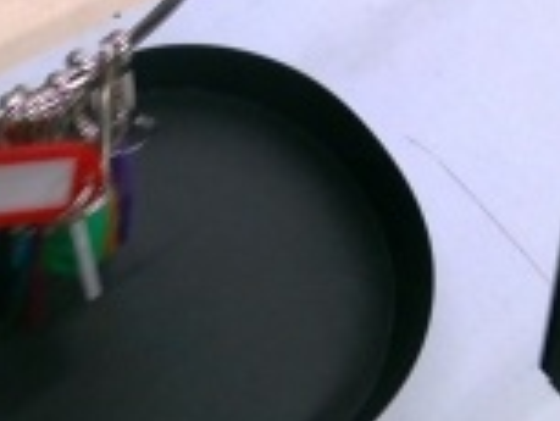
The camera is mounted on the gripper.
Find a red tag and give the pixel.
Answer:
(5, 188)
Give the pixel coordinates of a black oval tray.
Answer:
(312, 305)
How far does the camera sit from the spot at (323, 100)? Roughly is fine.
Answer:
Around 301 mm
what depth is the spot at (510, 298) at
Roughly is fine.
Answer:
Around 319 mm
